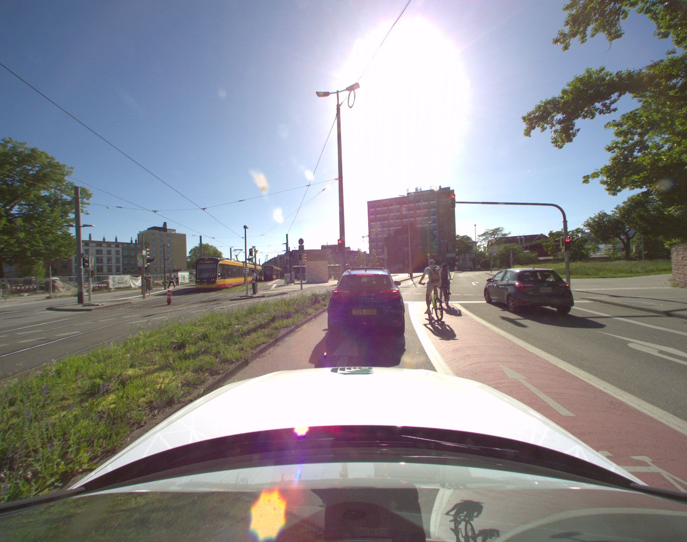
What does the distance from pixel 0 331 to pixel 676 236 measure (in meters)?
27.6

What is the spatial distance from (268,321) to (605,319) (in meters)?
9.51

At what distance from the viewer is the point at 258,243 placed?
20300 mm

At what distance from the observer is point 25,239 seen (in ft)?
108

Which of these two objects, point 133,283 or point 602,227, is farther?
point 602,227

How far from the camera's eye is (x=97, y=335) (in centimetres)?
699

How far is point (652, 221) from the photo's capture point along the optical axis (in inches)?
490

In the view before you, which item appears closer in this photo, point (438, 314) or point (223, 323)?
point (223, 323)

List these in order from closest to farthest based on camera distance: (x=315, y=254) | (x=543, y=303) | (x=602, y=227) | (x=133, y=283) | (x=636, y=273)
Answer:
(x=543, y=303), (x=636, y=273), (x=133, y=283), (x=602, y=227), (x=315, y=254)

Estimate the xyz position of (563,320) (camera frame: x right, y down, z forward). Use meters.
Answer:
(6.07, 1.42, 7.26)

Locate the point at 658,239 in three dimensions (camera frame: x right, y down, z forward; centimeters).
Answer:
(1626, -156, 1347)

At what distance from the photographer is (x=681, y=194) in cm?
1155

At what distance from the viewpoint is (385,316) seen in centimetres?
554

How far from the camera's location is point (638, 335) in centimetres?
560

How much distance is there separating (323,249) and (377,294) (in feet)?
218

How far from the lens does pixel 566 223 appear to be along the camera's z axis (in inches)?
611

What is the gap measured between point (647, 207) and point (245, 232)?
22116 mm

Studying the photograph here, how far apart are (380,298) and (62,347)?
284 inches

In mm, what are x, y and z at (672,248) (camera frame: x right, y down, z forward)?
(20614, -1332, 16323)

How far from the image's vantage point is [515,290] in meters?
8.40

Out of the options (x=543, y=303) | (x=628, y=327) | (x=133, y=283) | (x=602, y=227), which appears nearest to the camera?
(x=628, y=327)

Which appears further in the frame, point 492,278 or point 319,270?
point 319,270

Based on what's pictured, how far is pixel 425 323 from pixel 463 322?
110 centimetres
